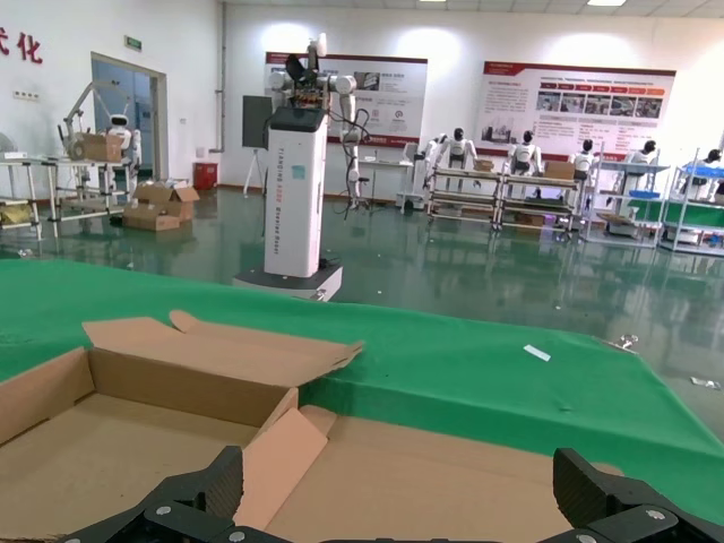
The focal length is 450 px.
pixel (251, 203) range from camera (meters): 6.4
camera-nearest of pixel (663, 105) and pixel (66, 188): pixel (66, 188)
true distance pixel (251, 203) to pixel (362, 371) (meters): 6.2
